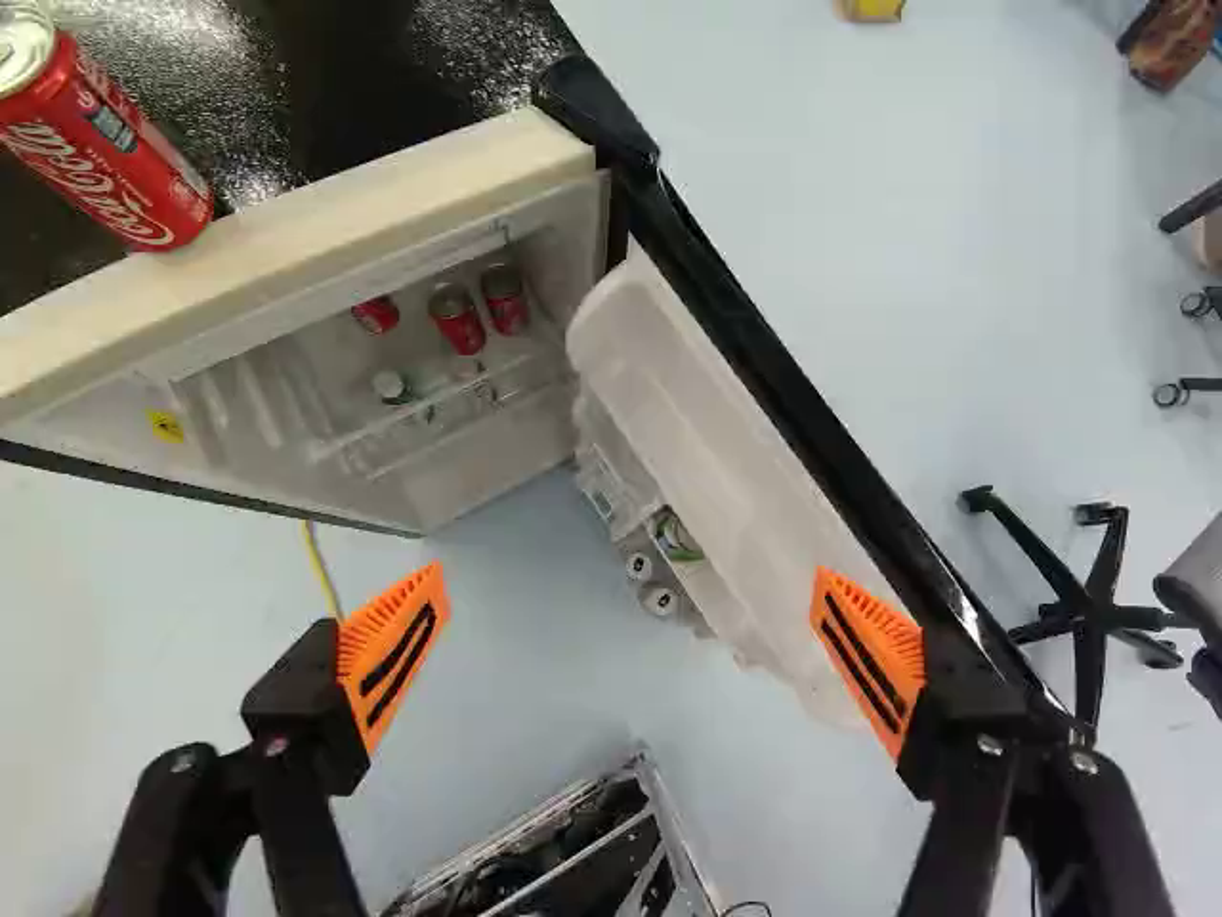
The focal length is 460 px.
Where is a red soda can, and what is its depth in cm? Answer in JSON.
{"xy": [451, 306], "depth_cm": 58.1}
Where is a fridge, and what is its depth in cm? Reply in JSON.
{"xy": [631, 291], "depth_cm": 34.3}
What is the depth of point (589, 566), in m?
1.039
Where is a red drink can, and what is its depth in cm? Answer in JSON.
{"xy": [503, 277], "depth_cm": 60.6}
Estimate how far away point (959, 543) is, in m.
1.147
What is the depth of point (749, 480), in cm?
36.3
